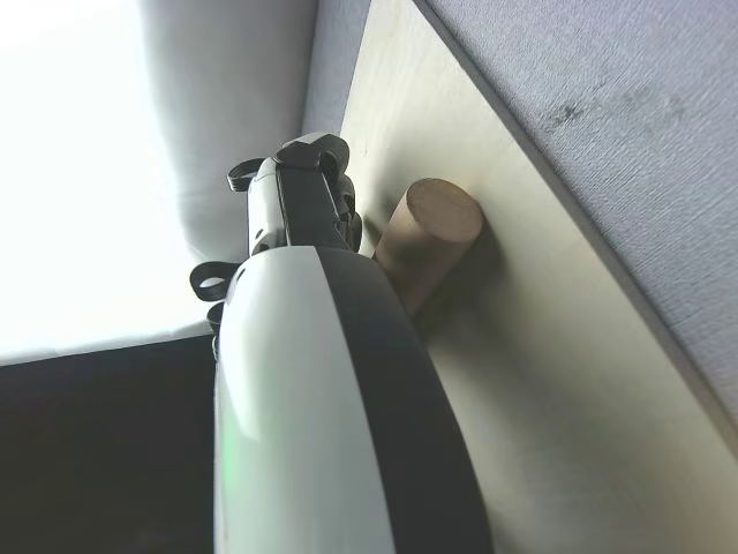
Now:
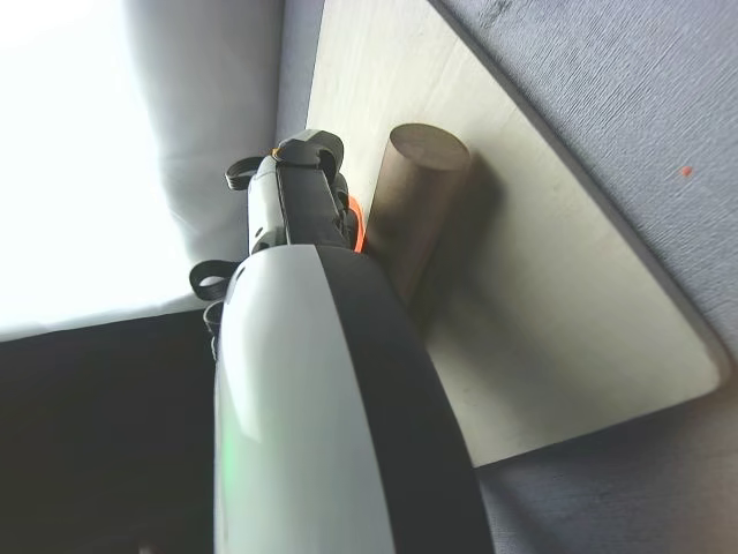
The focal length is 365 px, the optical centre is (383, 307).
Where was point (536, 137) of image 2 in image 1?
[607, 273]
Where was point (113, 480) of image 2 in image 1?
[115, 507]
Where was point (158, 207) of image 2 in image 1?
[174, 240]
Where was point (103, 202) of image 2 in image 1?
[119, 235]
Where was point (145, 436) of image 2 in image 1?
[150, 463]
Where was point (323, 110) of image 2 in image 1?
[350, 167]
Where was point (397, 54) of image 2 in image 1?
[439, 136]
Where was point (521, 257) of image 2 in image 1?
[578, 393]
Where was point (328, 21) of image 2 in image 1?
[360, 80]
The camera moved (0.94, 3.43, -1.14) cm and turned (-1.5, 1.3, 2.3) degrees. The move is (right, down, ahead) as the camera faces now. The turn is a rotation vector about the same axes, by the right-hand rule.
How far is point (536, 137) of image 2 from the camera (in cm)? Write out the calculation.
Match in image 1: (607, 273)
Lens distortion: small
With the camera's turn undone = (607, 273) rotated by (1.5, -1.3, -2.3) degrees = (595, 255)
Parallax in y = 255 - 137 = 118 px
Pixels from centre = 255 - 307 = -52 px
Depth = (focal length × move down - pixels from centre × move ahead) / parallax = (365 × 3.43 - (-52) × (-1.14)) / 118 = (1251.95 - 59.28) / 118 = 1192.67 / 118 = 10.1 cm
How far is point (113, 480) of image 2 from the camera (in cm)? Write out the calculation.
Match in image 1: (115, 507)
Lens distortion: too large to triangulate
Estimated depth ≈ 48.7 cm
